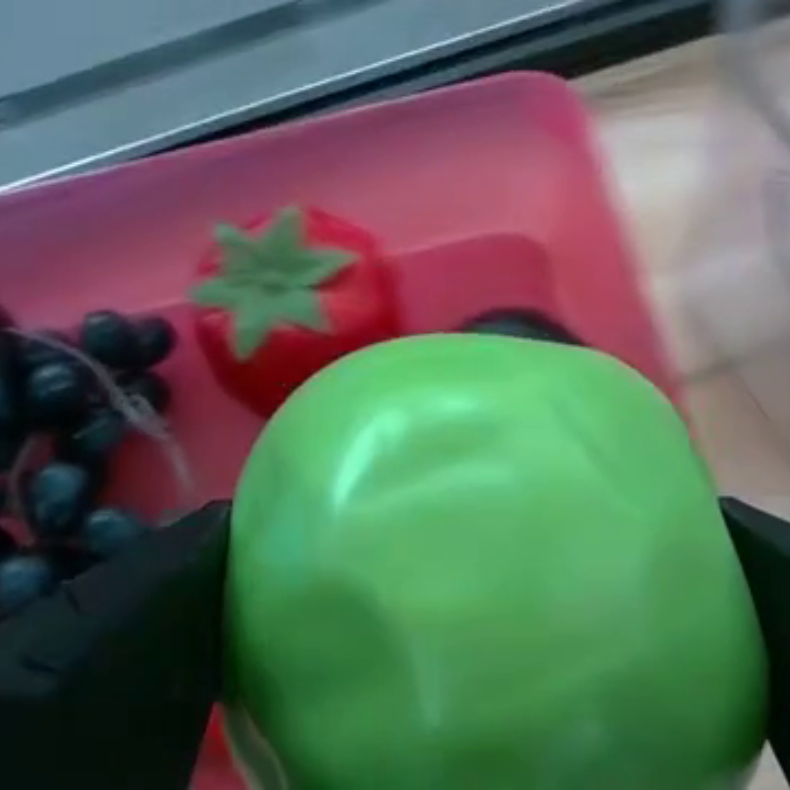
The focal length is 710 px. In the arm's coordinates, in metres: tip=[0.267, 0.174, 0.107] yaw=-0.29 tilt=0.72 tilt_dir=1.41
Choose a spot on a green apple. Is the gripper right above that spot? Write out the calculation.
Green apple: at (486, 560)
Spot straight below the gripper: (480, 525)
Gap right in the picture ≈ 0.002 m
Gap up in the picture ≈ -0.010 m
Picture right, in the arm's axes = (cos(yaw), sin(yaw)) = (cos(-0.29), sin(-0.29)) = (0.958, -0.286)
Picture up, in the arm's axes = (-sin(yaw), cos(yaw)) = (0.286, 0.958)
Move = gap right × picture right + gap up × picture up = 0.002 × (0.958, -0.286) + (-0.010) × (0.286, 0.958) = (-0.001, -0.010) m
New position = tip + move = (0.267, 0.174) + (-0.001, -0.010) = (0.266, 0.164) m
Distance to move = √((-0.001)² + (-0.010)²) = 0.010 m
Lined up (within 0.02 m)? 0.010 < 0.02, so yes
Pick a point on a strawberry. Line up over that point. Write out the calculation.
Strawberry: at (281, 297)
Spot straight below the gripper: (480, 525)
Gap right in the picture ≈ -0.054 m
Gap up in the picture ≈ 0.077 m
Picture right, in the arm's axes = (cos(yaw), sin(yaw)) = (cos(-0.29), sin(-0.29)) = (0.958, -0.286)
Picture up, in the arm's axes = (-sin(yaw), cos(yaw)) = (0.286, 0.958)
Move = gap right × picture right + gap up × picture up = -0.054 × (0.958, -0.286) + 0.077 × (0.286, 0.958) = (-0.030, 0.089) m
New position = tip + move = (0.267, 0.174) + (-0.030, 0.089) = (0.237, 0.263) m
Distance to move = √((-0.030)² + 0.089²) = 0.094 m
Lined up to begin with (within 0.02 m)? 0.094 ≥ 0.02, so no
